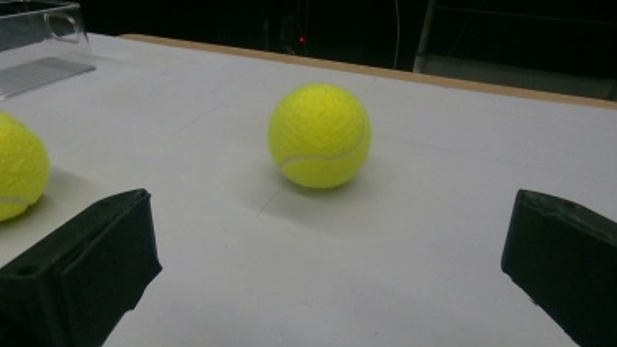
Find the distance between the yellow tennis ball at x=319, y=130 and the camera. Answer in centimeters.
Around 19.9 centimeters.

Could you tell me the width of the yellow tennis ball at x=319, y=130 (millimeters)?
62 millimeters wide.

